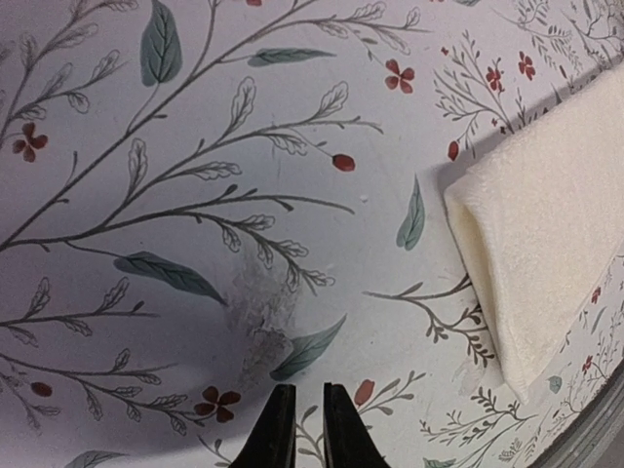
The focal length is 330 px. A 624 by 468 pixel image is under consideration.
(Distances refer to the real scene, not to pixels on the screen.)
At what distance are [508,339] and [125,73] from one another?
0.180 m

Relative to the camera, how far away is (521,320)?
0.129 metres

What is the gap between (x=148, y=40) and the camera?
0.084 meters

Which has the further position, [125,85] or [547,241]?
[547,241]

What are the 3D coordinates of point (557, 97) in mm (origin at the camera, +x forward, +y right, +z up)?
(150, 148, 79)

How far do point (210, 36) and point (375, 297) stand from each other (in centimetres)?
10.4

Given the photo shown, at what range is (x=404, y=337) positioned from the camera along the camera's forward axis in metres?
0.119

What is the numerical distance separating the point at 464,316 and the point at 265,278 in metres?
0.088

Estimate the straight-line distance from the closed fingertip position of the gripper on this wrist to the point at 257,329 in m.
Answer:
0.027

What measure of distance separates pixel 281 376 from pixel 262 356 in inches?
0.41

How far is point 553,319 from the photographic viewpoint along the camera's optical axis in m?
0.142

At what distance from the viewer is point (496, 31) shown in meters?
0.130

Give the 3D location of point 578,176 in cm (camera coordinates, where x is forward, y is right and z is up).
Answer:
(14.6, 15.5, 3.0)

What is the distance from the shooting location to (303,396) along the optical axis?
0.351 feet

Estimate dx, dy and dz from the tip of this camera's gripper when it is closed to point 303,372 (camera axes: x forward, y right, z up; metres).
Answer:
(0.013, -0.002, 0.003)

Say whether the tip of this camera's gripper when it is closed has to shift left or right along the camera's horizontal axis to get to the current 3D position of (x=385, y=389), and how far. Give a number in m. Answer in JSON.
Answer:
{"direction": "right", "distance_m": 0.030}

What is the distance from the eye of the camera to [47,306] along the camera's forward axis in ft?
0.257

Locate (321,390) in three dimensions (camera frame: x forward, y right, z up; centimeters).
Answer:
(10.9, 0.4, -5.7)

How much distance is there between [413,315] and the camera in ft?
0.392

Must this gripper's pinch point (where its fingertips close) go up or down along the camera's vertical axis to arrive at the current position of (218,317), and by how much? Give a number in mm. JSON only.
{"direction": "up", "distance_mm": 25}

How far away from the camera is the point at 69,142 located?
3.10 inches

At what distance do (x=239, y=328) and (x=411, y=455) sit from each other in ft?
0.351

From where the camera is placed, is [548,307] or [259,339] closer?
[259,339]

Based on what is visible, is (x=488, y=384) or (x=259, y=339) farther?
(x=488, y=384)

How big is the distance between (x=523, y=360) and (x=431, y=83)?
134 millimetres
